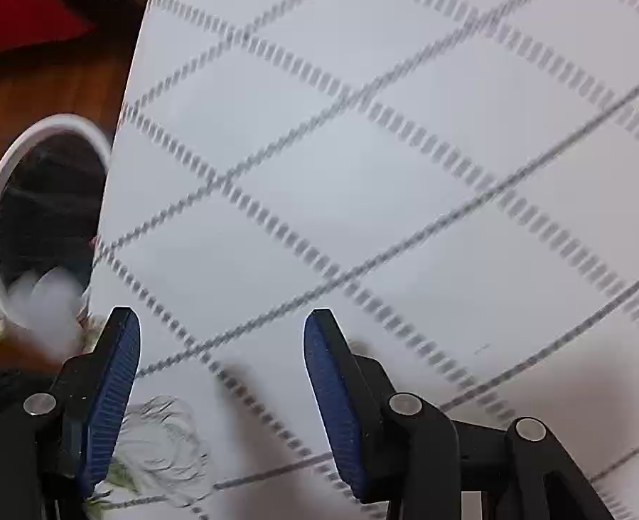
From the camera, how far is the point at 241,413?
0.160 meters

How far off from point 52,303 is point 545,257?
52.9 centimetres

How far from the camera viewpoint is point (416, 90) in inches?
6.02

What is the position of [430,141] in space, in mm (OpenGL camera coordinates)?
(41, 41, -151)

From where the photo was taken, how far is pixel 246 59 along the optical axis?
0.561 feet

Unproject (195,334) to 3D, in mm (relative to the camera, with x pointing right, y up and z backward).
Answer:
(-48, -30, -167)

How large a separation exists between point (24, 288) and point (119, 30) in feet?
1.922

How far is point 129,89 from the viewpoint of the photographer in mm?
186

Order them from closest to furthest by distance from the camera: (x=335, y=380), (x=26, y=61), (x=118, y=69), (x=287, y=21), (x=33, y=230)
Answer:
(x=335, y=380) → (x=287, y=21) → (x=33, y=230) → (x=118, y=69) → (x=26, y=61)

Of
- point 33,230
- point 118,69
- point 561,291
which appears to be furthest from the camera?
point 118,69

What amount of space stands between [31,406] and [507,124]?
16.4 cm

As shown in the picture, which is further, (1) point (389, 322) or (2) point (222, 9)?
(2) point (222, 9)

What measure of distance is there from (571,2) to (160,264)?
208 mm

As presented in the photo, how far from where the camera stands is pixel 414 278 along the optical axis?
0.149 m

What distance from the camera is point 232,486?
0.519 feet

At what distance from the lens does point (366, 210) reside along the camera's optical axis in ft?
0.508

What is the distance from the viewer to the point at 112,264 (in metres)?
0.180

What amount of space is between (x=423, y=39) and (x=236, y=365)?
0.145 m

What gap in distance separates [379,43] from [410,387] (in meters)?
0.128

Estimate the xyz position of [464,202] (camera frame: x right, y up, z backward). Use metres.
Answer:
(0.051, 0.018, -0.147)

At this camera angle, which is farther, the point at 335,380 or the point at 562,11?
the point at 562,11

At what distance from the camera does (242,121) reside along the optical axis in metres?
0.169

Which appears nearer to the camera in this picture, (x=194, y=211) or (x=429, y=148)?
(x=429, y=148)
